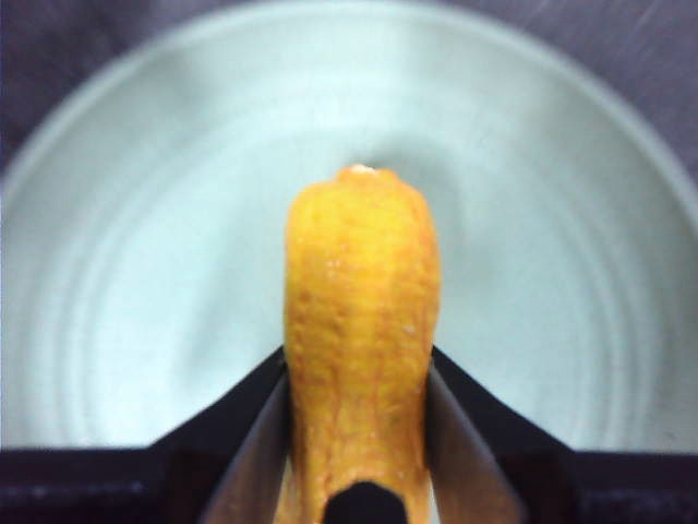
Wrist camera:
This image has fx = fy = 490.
**Question:** Depth estimate for the spot at pixel x=564, y=439, please.
**Answer:** 14.6 cm

**Question:** Depth estimate for the spot at pixel x=37, y=206, please.
**Answer:** 13.2 cm

**Question:** Depth estimate for the spot at pixel x=206, y=418, please.
**Answer:** 9.0 cm

**Question:** Depth estimate for the spot at pixel x=336, y=461, please.
**Answer:** 9.7 cm

**Question:** Depth estimate for the spot at pixel x=580, y=143, please.
**Answer:** 13.3 cm

**Question:** Depth estimate for the spot at pixel x=457, y=183, please.
**Answer:** 14.5 cm

**Question:** What is the Euclidean distance between the spot at pixel x=564, y=439 and the spot at pixel x=580, y=143?
**Answer:** 8.5 cm

